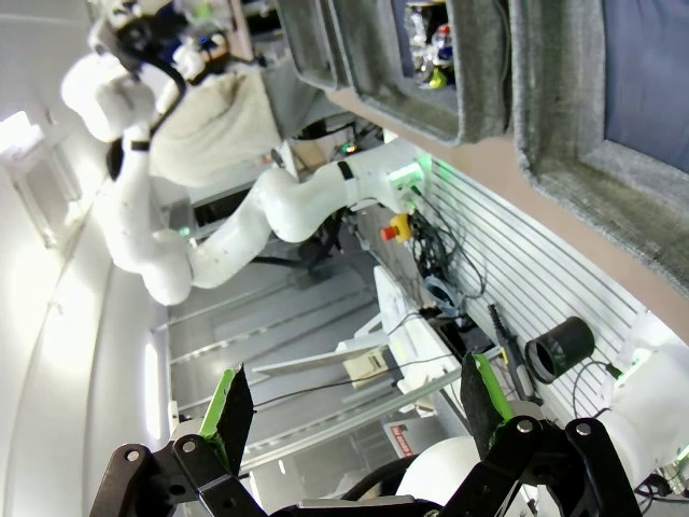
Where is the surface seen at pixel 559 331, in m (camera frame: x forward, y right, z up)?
(0.568, 0.353, -0.103)

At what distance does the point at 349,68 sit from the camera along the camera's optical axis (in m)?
0.55

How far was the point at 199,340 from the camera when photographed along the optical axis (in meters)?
3.72

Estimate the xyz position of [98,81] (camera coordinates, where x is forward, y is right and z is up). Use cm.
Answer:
(53.9, -42.9, 32.8)

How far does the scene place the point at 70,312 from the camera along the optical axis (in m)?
2.13

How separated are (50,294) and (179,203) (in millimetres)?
3202

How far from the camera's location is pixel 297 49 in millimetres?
802

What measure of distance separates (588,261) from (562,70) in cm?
35.5

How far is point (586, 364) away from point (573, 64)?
52.7 centimetres

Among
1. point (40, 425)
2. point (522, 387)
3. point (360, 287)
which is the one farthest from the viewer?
point (360, 287)

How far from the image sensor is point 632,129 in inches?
9.19

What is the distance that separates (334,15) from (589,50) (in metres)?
0.39

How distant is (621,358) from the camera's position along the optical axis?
1.557 feet

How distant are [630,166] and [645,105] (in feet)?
0.17

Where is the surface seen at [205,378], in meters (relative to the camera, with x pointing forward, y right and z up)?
(3.436, -1.292, -1.034)

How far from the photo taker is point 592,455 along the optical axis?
2.99 inches

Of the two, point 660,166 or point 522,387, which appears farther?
point 522,387

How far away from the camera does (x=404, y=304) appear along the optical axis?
1144 mm

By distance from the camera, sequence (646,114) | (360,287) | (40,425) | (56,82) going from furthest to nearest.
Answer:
(360,287) > (56,82) > (40,425) > (646,114)

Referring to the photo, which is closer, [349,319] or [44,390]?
[44,390]

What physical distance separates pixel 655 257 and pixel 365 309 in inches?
150.94

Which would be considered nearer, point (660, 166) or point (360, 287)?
point (660, 166)

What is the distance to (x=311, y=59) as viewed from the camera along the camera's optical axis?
0.82m
